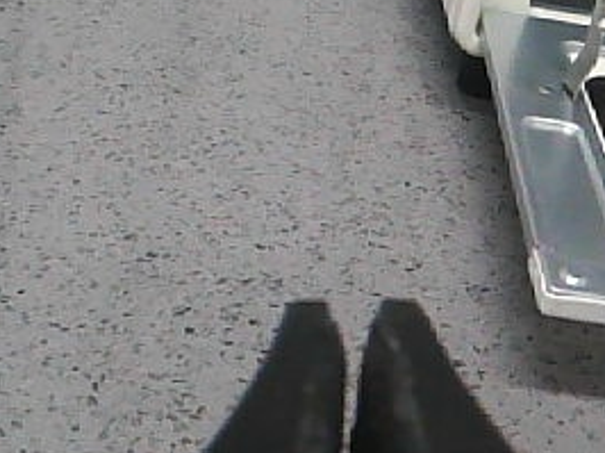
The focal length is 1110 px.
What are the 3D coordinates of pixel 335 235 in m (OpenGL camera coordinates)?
(0.010, -0.003, -0.340)

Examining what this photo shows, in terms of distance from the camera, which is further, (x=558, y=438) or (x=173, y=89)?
(x=173, y=89)

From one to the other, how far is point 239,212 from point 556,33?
5.38 inches

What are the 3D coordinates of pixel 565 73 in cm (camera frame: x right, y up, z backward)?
(8.8, 5.0, -36.8)

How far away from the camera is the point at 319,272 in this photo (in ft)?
1.065

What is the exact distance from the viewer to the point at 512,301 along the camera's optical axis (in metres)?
0.327

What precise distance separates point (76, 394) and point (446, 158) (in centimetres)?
16.7

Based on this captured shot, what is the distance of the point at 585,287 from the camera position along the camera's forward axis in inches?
10.88

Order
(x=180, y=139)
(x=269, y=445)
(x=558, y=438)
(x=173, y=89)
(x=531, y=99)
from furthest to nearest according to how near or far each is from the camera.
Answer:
(x=173, y=89) → (x=180, y=139) → (x=531, y=99) → (x=558, y=438) → (x=269, y=445)

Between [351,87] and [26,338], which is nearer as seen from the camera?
[26,338]

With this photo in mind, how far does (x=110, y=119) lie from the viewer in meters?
0.377

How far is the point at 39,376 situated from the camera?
27.6 centimetres

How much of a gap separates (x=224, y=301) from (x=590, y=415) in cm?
10.0

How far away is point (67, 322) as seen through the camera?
11.52 inches

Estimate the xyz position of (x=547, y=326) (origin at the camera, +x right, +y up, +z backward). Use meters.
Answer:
(0.069, -0.028, -0.319)

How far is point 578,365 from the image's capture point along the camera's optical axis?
0.307m

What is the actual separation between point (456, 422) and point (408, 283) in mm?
241

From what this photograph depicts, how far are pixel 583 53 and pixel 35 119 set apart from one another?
0.181 meters

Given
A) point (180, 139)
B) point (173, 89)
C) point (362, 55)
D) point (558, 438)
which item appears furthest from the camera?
point (362, 55)

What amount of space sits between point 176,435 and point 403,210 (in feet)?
0.397

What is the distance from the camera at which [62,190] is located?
0.340m

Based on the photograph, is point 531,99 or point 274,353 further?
point 531,99

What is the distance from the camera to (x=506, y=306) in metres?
0.324
